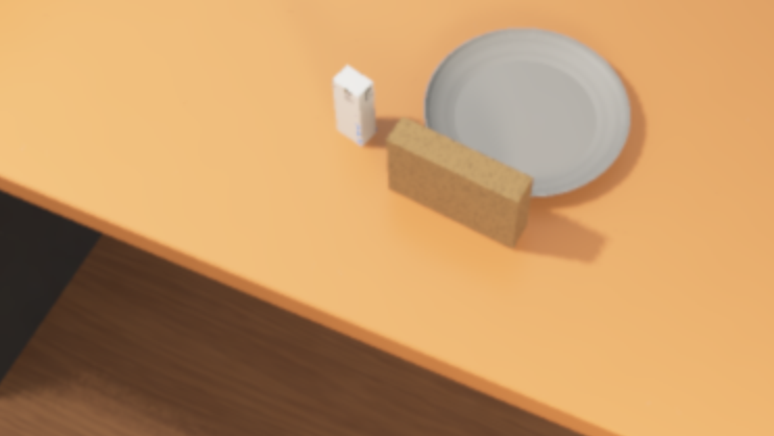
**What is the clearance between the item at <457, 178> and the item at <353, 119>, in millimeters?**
40

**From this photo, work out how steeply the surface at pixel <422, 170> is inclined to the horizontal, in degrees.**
89

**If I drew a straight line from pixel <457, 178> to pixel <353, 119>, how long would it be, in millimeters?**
119

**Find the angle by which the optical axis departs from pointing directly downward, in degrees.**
30

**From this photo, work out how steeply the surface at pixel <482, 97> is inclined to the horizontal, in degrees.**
0

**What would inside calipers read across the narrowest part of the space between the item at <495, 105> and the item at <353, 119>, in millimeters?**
40

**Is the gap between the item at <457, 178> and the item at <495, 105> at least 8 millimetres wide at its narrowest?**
No

